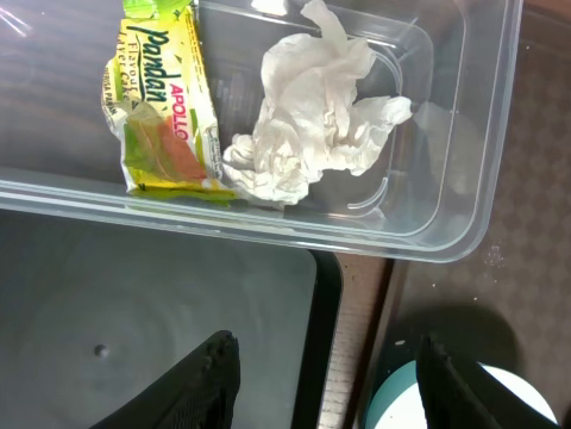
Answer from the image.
Question: How much space is there between your fingertips and the white tissue at (319, 132)? (in mm) Answer in a sentence.
Answer: The fingertips are 138 millimetres from the white tissue at (319, 132).

Question: From the wrist camera view, is the snack wrapper at (158, 109) on the gripper's left side? Answer yes or no.
Answer: Yes

Question: What distance along the pointing axis separates the jaws from the snack wrapper at (158, 109)? (in mm) Tell me briefly.
Answer: Still 153 millimetres.

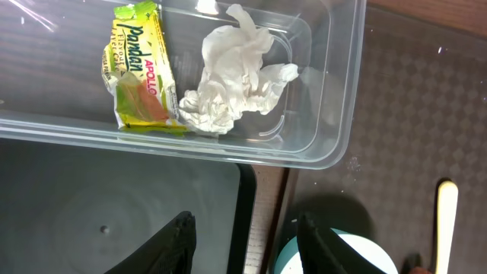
Question: How much space is there between your fingertips and the white tissue at (240, 87)? (in mm) Answer in a sentence.
Answer: The fingertips are 130 millimetres from the white tissue at (240, 87).

